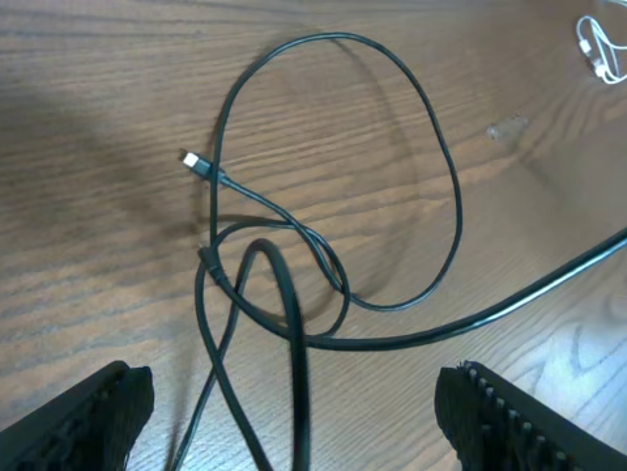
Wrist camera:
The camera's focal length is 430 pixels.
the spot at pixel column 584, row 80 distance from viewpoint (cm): 61.0
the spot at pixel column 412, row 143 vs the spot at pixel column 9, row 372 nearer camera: spot at pixel column 9, row 372
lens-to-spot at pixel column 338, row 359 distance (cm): 30.3
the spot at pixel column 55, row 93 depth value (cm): 24.7
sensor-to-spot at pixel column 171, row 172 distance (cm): 27.3
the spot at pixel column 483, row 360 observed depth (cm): 37.7
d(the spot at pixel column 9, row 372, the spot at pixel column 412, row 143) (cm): 34.5
